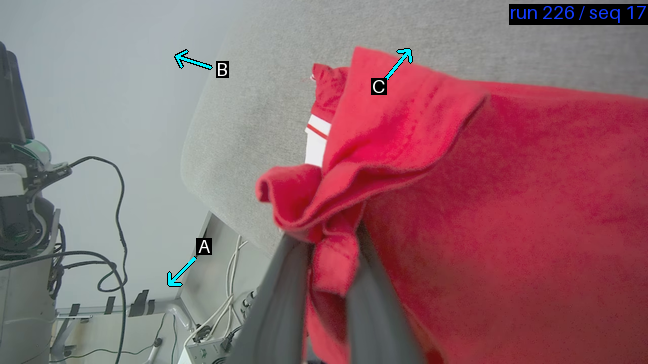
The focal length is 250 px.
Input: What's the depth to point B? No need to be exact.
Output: Around 0.75m.
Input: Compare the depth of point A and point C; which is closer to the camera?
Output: Looks like point C.
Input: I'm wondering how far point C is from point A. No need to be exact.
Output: approx 1.27m
